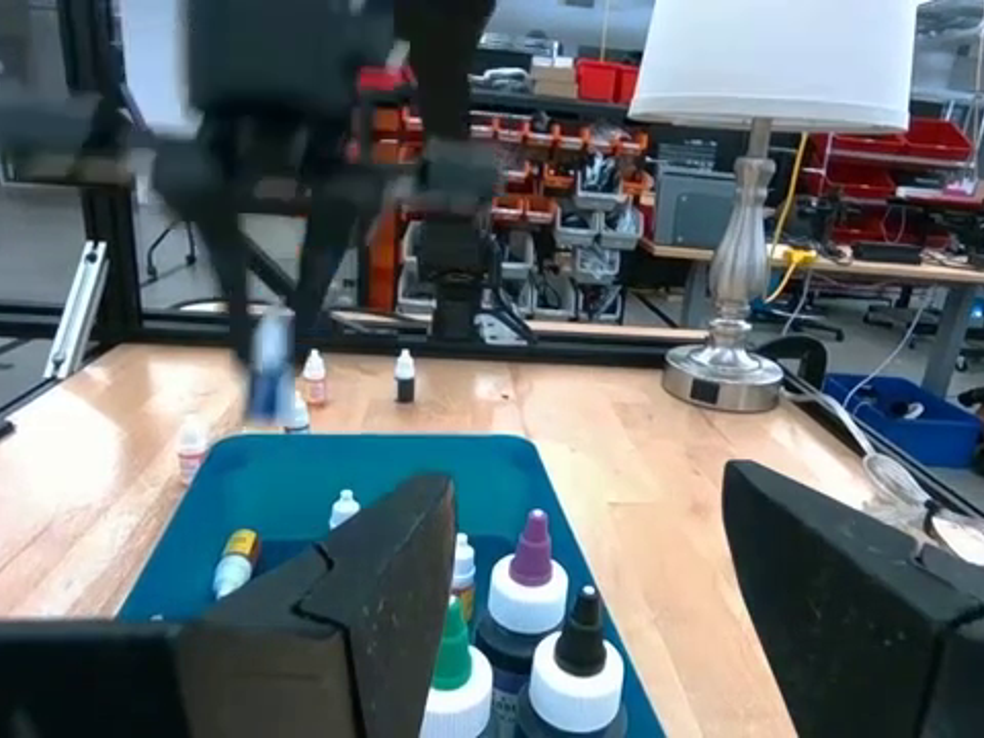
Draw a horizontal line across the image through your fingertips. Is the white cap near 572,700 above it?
No.
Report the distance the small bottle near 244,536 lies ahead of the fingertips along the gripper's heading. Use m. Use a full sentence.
The gripper's remaining advance to be level with the small bottle near 244,536 is 0.217 m.
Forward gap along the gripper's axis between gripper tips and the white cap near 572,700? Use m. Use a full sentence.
Measured along the approach axis, the fingertips are short of the white cap near 572,700 by 0.048 m.
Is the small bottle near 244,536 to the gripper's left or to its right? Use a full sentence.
The small bottle near 244,536 lies to the gripper's left.
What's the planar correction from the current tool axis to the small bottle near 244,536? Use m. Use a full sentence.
In the tool frame, pointing the fingers straight at the small bottle near 244,536 calls for a shift of 0.167 m left and 0.160 m down.
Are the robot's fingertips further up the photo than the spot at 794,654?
Yes.
